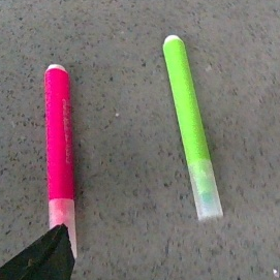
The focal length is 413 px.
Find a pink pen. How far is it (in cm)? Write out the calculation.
Position in the image: (59, 141)
Edges: (47, 161), (74, 161)
Apparent size = 74 − 47 = 27 px
True size ≈ 1.6 cm
Distance = focal length × true size ÷ apparent size = 413 × 1.6 ÷ 27 = 24.5 cm
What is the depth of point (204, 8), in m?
0.315
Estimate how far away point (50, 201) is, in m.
0.245
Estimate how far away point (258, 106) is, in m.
0.283
